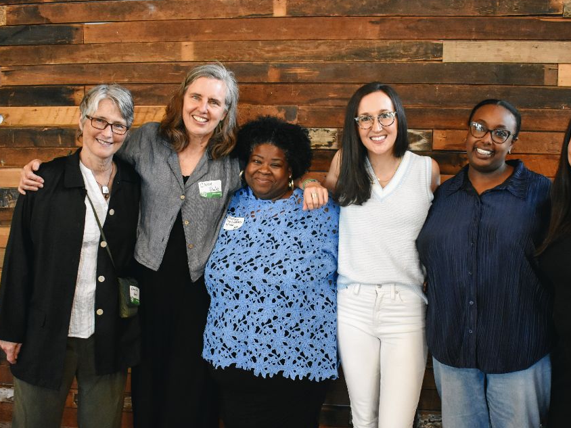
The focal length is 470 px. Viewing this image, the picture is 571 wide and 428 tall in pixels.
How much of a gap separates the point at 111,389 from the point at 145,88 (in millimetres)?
1605

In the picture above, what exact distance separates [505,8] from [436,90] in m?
0.55

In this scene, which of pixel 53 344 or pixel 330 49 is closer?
pixel 53 344

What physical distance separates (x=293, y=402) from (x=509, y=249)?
1.11 metres

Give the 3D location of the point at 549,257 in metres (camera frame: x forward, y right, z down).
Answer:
(1.66, 0.97, 0.16)

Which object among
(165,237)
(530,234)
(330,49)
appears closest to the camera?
(530,234)

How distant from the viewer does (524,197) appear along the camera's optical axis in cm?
181

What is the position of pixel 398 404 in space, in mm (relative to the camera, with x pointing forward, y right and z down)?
(1945, 478, 808)

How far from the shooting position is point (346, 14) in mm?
2558

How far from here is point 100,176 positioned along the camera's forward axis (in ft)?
6.95

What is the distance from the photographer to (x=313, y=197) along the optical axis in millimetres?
2037

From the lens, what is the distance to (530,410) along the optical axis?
5.82 ft

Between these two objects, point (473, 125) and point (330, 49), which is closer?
point (473, 125)

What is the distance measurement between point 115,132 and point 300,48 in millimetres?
1118

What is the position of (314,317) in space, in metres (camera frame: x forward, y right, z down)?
(2.01, 0.13, 0.45)

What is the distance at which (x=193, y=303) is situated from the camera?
7.21ft

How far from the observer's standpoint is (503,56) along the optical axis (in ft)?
8.07

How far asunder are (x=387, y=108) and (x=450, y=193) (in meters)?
0.45

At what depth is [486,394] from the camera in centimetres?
189

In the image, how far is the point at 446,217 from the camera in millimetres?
1883

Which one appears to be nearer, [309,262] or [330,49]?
[309,262]

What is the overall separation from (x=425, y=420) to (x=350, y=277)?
1131 mm

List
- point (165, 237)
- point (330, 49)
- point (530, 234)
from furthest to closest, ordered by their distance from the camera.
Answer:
point (330, 49)
point (165, 237)
point (530, 234)
